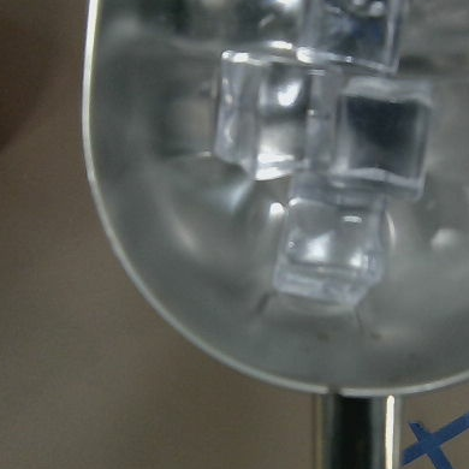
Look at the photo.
Operator: Tell me the width of the ice near x=331, y=253 in the real world.
Robot: ~0.017 m
Operator: The ice near x=331, y=253 — depth?
Robot: ~0.093 m
